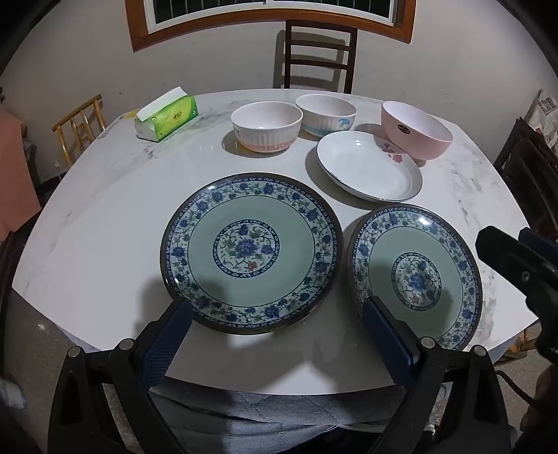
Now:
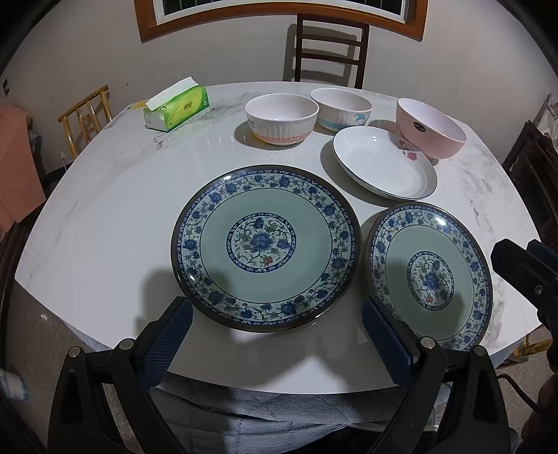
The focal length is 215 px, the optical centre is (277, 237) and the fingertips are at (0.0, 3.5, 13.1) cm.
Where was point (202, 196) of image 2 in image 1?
[189, 205]
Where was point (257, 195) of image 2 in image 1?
[242, 203]
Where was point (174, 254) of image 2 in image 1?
[163, 261]
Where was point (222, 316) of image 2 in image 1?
[208, 319]
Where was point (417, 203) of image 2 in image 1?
[401, 205]
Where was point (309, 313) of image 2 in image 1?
[291, 315]
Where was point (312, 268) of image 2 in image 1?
[295, 272]
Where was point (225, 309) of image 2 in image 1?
[211, 313]
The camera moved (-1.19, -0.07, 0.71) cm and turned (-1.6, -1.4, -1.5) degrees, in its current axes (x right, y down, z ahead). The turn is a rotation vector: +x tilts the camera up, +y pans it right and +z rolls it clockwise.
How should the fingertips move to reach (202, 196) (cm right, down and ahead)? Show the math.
Same point in image 1: (189, 205)
Lens distortion: small
With the camera's turn undone = (189, 205) rotated by (1.6, 1.4, 1.5) degrees = (196, 197)
Shift in x = 196 - 202 = -6 px, too small to triangulate
Depth: about 24.4 cm
Right of the camera: about -9.1 cm
Down from the camera: about -4.9 cm
Offset = (right, down, depth) - fingertips = (-9.1, -4.9, 24.4) - (0.0, 3.5, 13.1) = (-9.1, -8.4, 11.3) cm
If I closed now, would that point be between the fingertips? no
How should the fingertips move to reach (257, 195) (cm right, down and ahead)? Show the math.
Same point in image 1: (242, 203)
Lens distortion: small
With the camera's turn undone = (242, 203) rotated by (1.6, 1.4, 1.5) degrees = (248, 196)
Shift in x = 248 - 257 = -9 px, too small to triangulate
Depth: about 25.8 cm
Right of the camera = (x - centre x) * depth / focal length = (257 - 277) * 25.8 / 215 = -2.4 cm
Down from the camera = (y - centre y) * depth / focal length = (195 - 237) * 25.8 / 215 = -5.0 cm
Offset = (right, down, depth) - fingertips = (-2.4, -5.0, 25.8) - (0.0, 3.5, 13.1) = (-2.4, -8.5, 12.7) cm
If I closed now, would that point be between the fingertips? no
